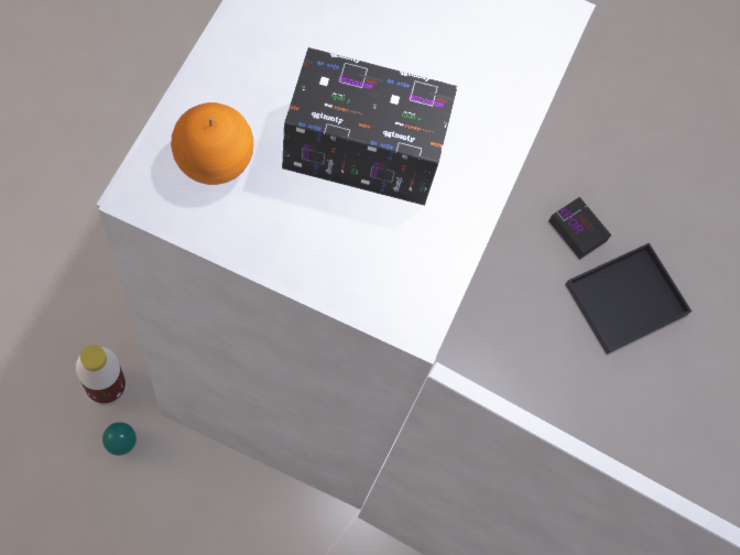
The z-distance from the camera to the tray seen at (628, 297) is 1.59 m.
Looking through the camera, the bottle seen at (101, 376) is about 1.37 m away.
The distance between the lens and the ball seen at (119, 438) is 1.41 m.
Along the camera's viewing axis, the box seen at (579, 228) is 1.60 m out.
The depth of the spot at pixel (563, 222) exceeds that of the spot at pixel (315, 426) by 0.43 m.
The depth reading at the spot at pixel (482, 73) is 0.95 m.
